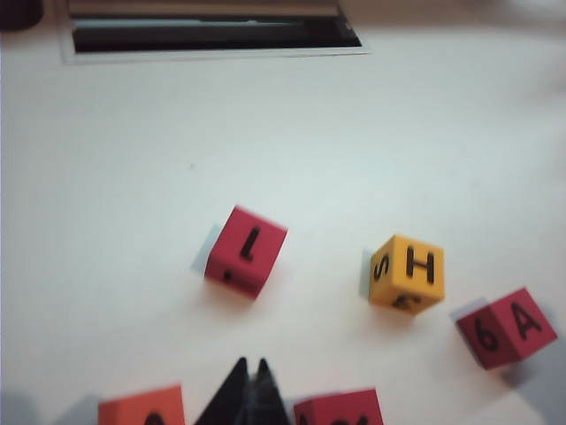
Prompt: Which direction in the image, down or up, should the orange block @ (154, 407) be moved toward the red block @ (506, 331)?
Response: up

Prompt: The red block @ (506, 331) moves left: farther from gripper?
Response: no

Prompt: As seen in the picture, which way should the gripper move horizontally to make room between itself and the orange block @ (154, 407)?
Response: right

